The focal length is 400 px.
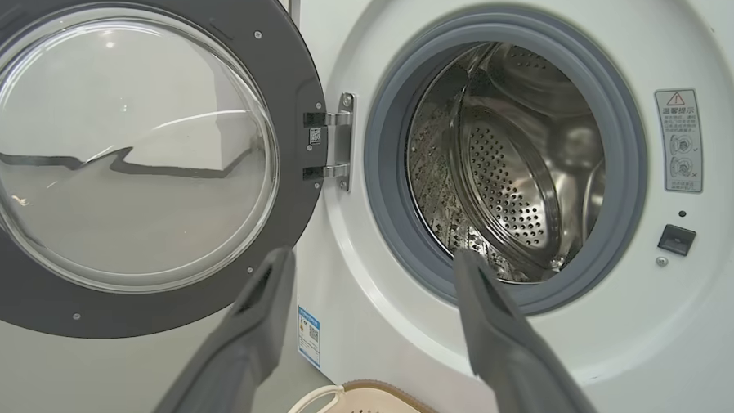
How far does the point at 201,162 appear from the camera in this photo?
1.457 feet

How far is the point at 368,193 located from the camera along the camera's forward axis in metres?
0.566

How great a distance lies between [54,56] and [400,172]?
1.372 ft

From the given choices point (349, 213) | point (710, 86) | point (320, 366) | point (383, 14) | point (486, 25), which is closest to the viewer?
point (710, 86)

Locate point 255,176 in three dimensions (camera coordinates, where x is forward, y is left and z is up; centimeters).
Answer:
(49.1, 13.9, 3.7)

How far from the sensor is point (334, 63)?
52.5 cm

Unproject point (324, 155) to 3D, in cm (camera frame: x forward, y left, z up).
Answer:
(54.9, 6.1, 7.0)

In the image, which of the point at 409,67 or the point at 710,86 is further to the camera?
the point at 409,67

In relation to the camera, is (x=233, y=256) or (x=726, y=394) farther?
(x=233, y=256)

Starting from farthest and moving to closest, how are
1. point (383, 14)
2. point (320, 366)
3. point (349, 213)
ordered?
point (320, 366) > point (349, 213) > point (383, 14)

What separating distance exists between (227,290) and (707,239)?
0.508m

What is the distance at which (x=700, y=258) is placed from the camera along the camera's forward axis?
32.1 cm

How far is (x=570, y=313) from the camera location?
1.340ft

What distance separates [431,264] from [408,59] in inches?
10.38

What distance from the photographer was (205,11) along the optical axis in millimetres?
398

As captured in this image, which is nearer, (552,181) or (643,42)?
(643,42)

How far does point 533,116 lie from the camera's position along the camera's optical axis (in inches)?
27.94

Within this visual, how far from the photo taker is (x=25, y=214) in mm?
368

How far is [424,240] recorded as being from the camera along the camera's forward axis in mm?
585

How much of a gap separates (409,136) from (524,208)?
33.3 cm

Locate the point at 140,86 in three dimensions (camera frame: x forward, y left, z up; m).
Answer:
(0.382, 0.223, 0.118)

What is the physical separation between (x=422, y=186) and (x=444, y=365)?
28.5cm

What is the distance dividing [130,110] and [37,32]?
3.78 inches
